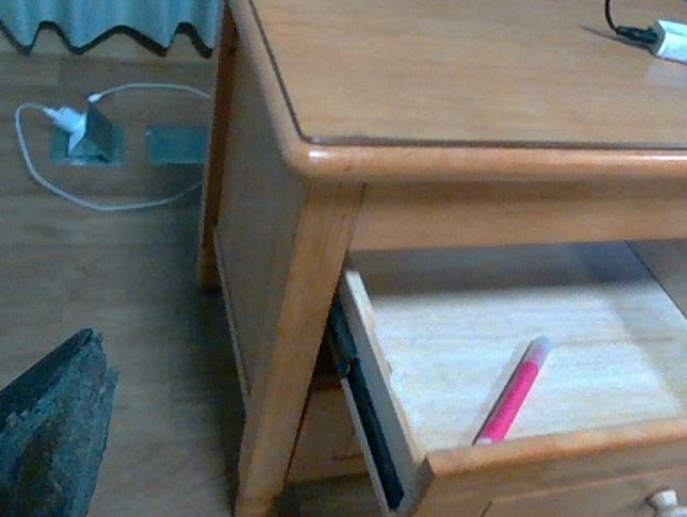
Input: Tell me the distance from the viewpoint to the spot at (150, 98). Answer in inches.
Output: roughly 52.0 in
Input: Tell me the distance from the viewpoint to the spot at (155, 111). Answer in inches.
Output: roughly 51.0 in
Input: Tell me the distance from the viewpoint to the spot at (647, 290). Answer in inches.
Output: roughly 27.1 in
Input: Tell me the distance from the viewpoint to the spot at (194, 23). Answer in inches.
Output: roughly 56.9 in
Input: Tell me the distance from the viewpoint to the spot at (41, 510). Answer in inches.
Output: roughly 3.2 in
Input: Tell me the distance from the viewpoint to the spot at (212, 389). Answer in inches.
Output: roughly 34.6 in
